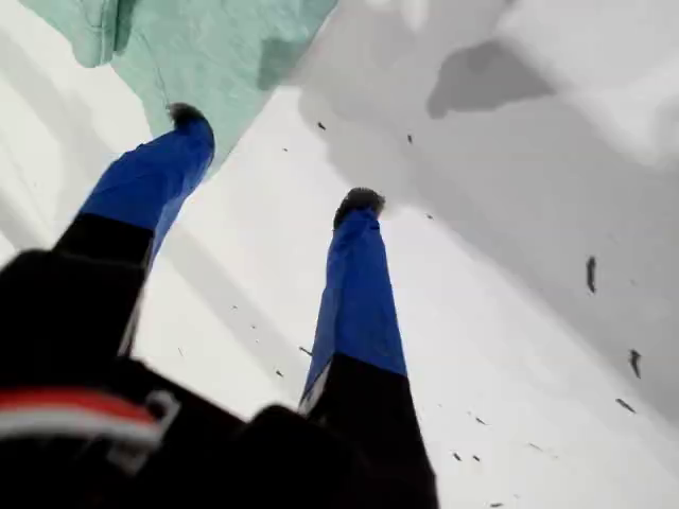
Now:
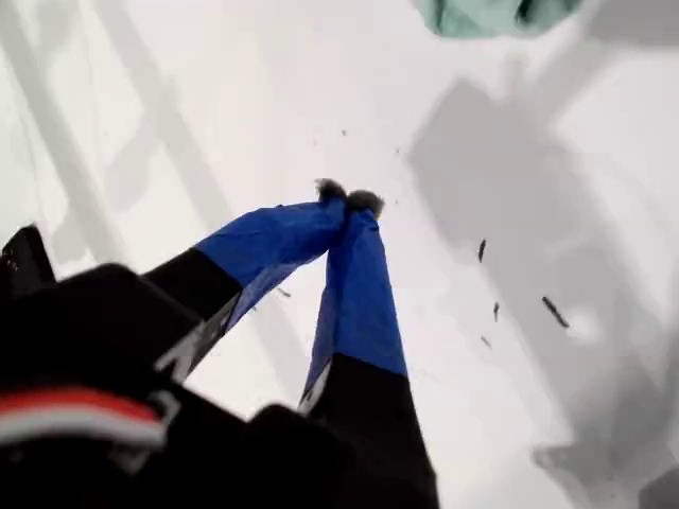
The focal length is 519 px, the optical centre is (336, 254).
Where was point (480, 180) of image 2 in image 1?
[521, 199]
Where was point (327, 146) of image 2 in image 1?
[297, 186]
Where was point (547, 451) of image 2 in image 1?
out of view
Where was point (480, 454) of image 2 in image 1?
out of view
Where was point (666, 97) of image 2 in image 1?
out of view
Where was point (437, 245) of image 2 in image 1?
[483, 290]
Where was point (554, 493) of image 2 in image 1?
out of view
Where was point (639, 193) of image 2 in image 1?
out of view
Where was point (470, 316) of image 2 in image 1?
[557, 375]
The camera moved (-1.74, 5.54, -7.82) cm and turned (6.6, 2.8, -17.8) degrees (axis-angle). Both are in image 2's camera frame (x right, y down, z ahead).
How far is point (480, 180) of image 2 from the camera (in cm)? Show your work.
Match in image 1: (521, 199)
Lens distortion: small
Corrected for the turn = (521, 199) rotated by (-6.6, -2.8, 17.8) degrees = (492, 313)
Shift in y = 313 - 180 = 133 px
Pixels from centre = 313 - 254 = 59 px
Depth = (focal length * move down - pixels from centre * move ahead) / shift = (519 * 5.54 - 59 * (-7.82)) / 133 = (2875.26 - (-461.38)) / 133 = 3336.64 / 133 = 25.1 cm
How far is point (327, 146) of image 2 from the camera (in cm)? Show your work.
Match in image 1: (297, 186)
Lens distortion: small
Corrected for the turn = (297, 186) rotated by (-6.6, -2.8, 17.8) degrees = (286, 233)
Shift in y = 233 - 146 = 87 px
Pixels from centre = 233 - 254 = -21 px
Depth = (focal length * move down - pixels from centre * move ahead) / shift = (519 * 5.54 - (-21) * (-7.82)) / 87 = (2875.26 - 164.22) / 87 = 2711.04 / 87 = 31.2 cm
